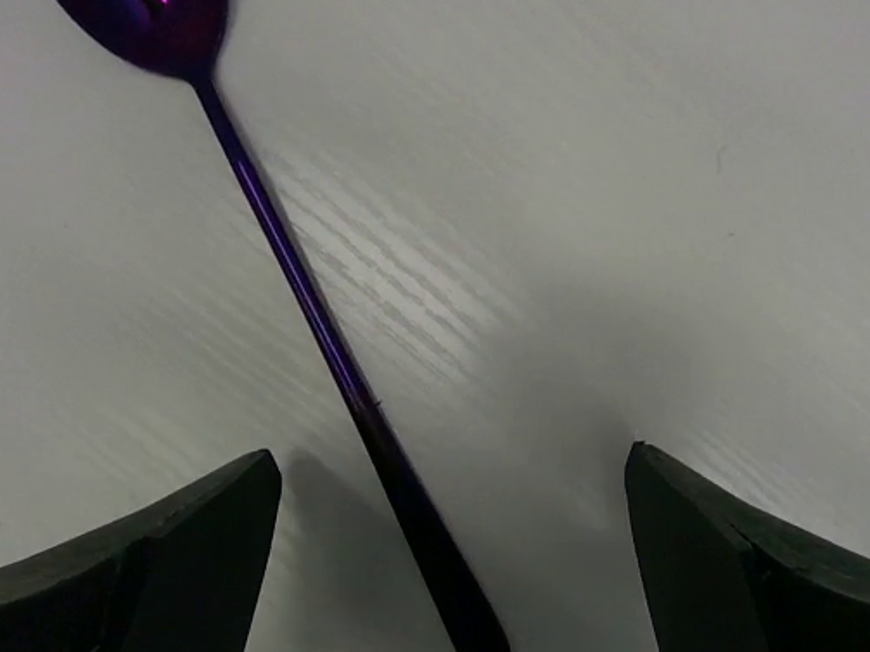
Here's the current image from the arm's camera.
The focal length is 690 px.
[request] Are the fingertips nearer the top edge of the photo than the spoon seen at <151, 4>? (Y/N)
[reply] N
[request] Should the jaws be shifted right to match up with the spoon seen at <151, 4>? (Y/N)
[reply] N
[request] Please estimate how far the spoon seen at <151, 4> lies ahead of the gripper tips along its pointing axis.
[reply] 7.6 cm
